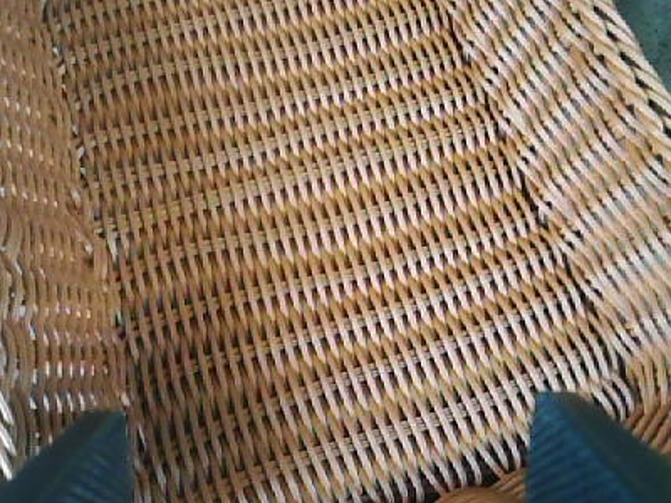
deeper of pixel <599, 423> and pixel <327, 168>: Pixel <327, 168>.
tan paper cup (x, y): No tan paper cup visible.
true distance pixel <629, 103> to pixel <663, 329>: 78 millimetres.
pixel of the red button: No red button in this image.
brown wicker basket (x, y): <317, 215>
